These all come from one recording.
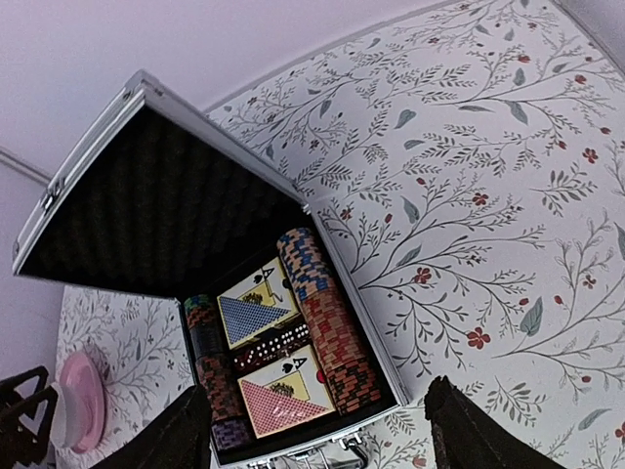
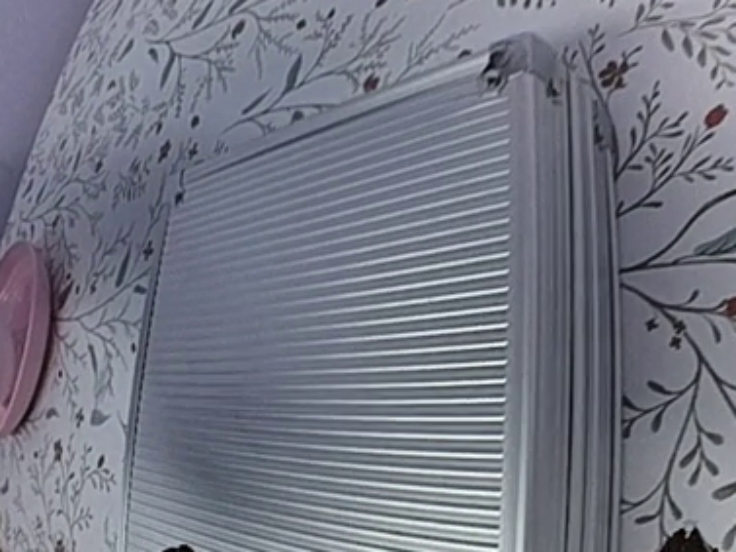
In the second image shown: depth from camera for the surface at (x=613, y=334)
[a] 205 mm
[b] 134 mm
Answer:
[a] 205 mm
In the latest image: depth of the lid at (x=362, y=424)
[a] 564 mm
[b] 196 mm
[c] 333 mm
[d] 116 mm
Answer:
[b] 196 mm
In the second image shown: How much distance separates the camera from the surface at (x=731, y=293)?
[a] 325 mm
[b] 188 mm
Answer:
[b] 188 mm
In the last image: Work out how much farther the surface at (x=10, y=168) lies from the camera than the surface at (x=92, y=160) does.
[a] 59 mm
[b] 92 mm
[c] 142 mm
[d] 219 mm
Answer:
[d] 219 mm
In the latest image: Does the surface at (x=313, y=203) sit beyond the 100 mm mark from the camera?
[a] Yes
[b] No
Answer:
[a] Yes
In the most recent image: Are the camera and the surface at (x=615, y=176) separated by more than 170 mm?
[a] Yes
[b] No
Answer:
[a] Yes
